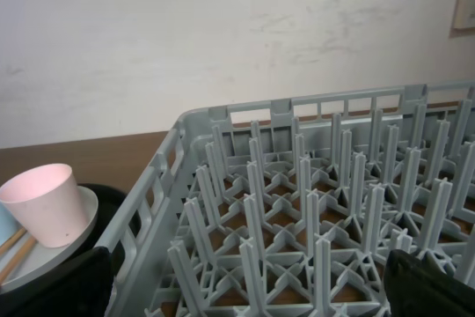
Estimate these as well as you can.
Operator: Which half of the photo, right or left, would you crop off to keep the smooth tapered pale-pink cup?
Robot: right
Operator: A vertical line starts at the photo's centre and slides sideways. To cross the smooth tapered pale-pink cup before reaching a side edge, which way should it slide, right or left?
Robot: left
